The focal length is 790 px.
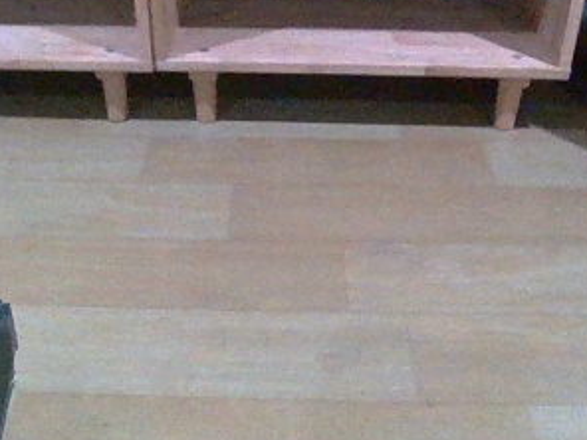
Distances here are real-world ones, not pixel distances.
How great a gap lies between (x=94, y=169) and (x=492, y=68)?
600 millimetres

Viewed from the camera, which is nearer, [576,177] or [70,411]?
[70,411]

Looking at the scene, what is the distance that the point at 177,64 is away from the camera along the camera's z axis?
116.1cm

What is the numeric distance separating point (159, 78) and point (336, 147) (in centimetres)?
35.3

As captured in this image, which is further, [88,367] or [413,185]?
[413,185]

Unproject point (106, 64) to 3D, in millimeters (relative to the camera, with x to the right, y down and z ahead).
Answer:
(-279, -232, 1151)

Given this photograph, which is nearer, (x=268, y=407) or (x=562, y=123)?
(x=268, y=407)

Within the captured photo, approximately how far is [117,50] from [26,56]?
0.136 metres

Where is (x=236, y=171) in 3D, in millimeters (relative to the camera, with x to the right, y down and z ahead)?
(-79, -69, 1096)

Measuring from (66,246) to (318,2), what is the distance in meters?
0.633

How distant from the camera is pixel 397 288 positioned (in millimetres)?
919

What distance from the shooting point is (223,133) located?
1.169 m

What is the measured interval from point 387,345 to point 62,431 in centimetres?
33.6

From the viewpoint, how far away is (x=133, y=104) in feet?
4.040

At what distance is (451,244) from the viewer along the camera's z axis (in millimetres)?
983

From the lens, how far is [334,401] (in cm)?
78.5

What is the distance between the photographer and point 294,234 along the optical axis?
0.989 meters

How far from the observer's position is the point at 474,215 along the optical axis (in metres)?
1.031

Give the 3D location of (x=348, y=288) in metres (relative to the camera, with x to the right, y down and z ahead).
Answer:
(0.061, 0.076, 0.916)

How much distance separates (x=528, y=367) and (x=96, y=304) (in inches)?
18.36

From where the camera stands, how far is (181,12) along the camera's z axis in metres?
1.275
